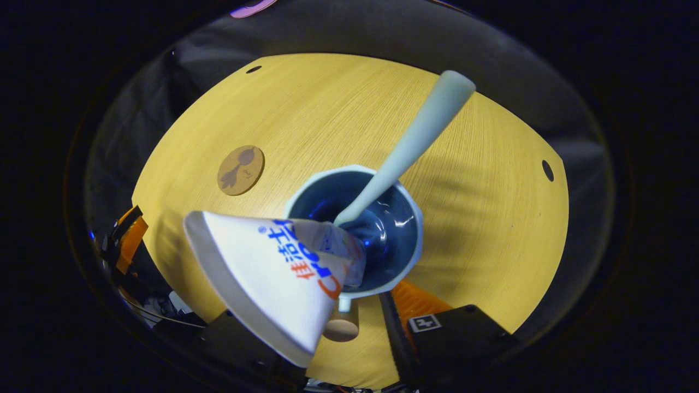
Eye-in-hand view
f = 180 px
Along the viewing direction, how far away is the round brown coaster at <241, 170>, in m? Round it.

Estimated at 0.21 m.

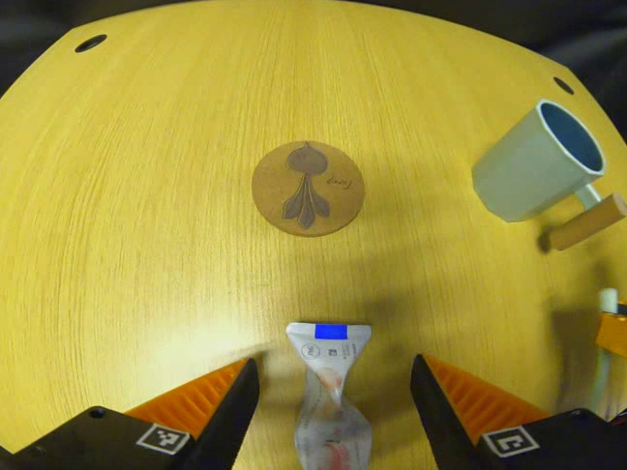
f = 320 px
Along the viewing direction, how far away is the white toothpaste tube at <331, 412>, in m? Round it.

Estimated at 0.14 m.

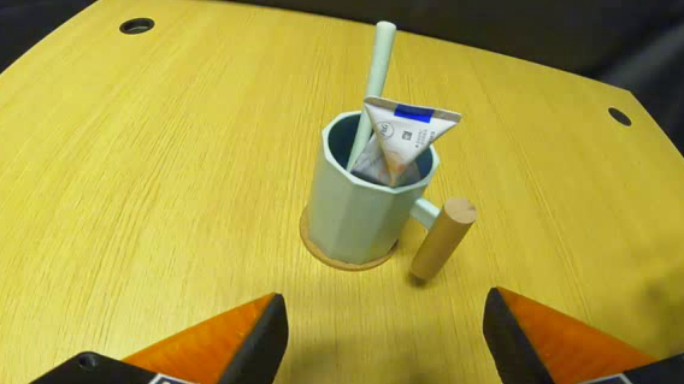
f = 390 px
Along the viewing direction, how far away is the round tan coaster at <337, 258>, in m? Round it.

Estimated at 0.30 m.

